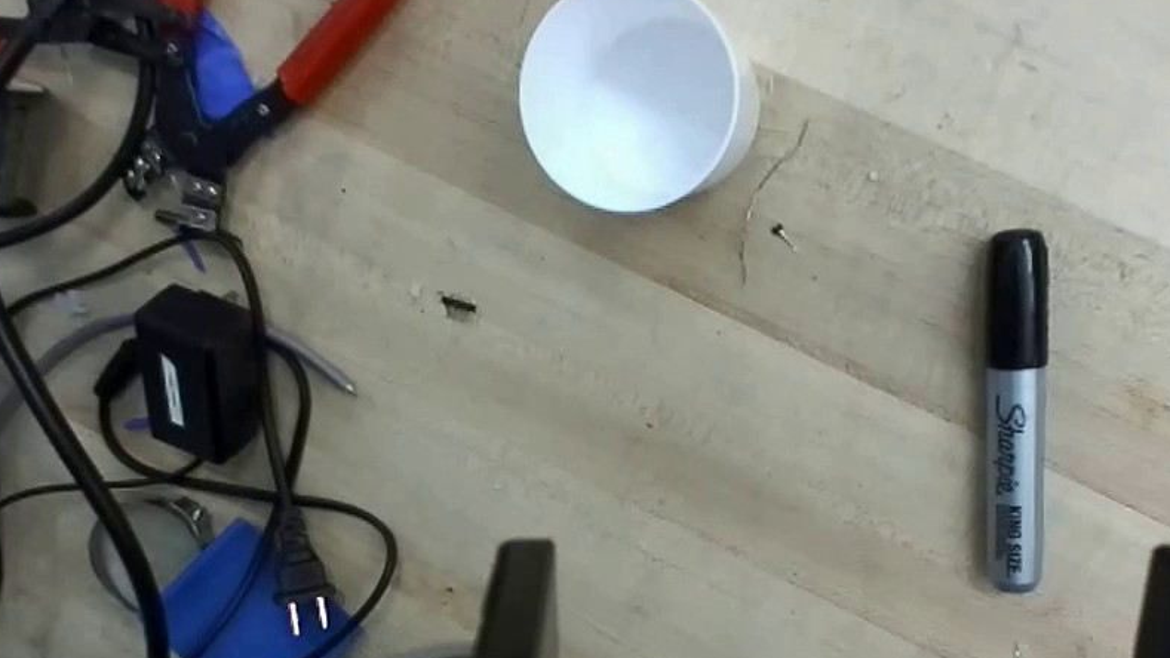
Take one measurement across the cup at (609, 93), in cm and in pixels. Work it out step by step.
True size ≈ 7.3 cm
Endpoints: (525, 141), (724, 29)
Size in pixels = √((724 − 525)² + (141 − 29)²) = 228 px
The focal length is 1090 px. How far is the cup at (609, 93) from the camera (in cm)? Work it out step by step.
Distance = focal length × true size / size in pixels = 1090 × 7.3 / 228 = 34.9 cm
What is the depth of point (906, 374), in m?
0.428
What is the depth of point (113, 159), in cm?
47.0
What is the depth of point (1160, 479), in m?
0.417
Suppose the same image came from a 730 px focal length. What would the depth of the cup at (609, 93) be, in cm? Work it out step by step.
Distance = focal length × true size / size in pixels = 730 × 7.3 / 228 = 23.4 cm
